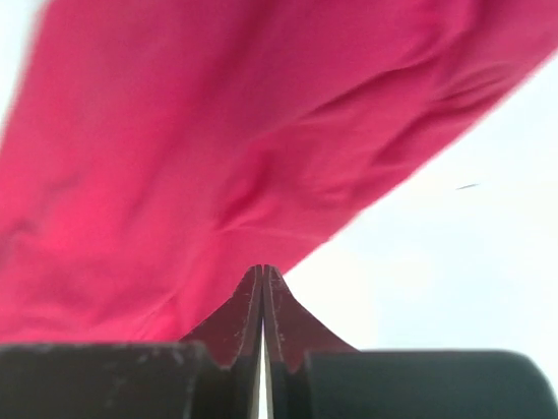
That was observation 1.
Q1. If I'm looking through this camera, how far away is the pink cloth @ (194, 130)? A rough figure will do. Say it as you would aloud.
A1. Twenty centimetres.

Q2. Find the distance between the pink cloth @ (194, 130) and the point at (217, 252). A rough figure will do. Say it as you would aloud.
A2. Eight centimetres.

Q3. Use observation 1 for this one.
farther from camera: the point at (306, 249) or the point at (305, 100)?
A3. The point at (306, 249).

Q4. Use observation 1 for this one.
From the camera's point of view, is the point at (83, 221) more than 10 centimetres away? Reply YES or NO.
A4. YES.

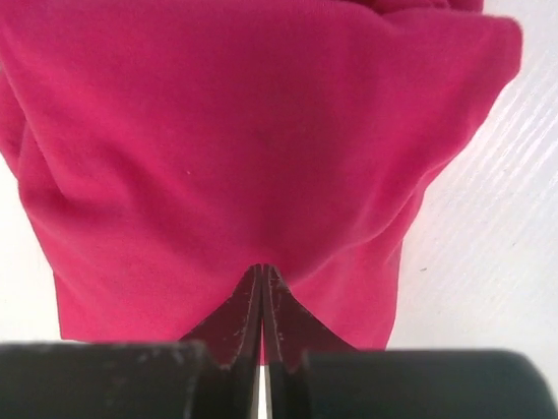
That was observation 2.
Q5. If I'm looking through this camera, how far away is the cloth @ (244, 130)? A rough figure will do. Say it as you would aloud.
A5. Fourteen centimetres.

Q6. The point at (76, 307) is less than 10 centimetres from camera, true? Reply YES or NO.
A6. NO.

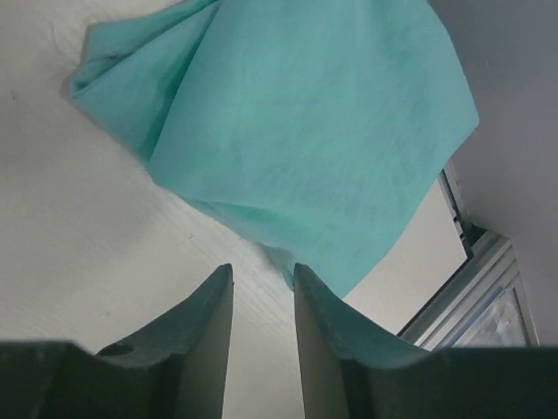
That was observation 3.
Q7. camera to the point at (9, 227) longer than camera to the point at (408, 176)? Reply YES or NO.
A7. NO.

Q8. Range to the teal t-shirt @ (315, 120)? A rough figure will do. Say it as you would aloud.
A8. Twenty-two centimetres.

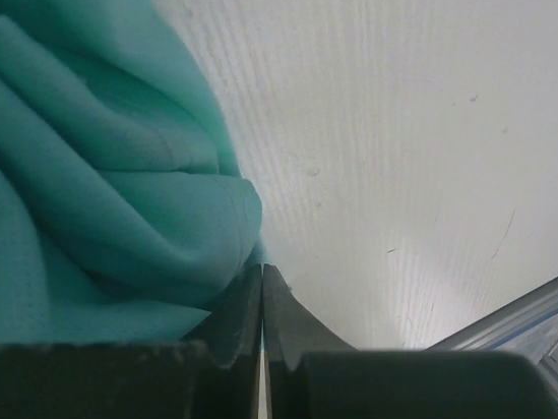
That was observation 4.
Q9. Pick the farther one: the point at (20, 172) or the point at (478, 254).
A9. The point at (478, 254).

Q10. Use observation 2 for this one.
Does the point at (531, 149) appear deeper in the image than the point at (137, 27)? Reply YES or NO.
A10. YES.

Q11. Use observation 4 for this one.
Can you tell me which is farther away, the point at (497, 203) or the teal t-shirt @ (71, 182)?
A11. The point at (497, 203).

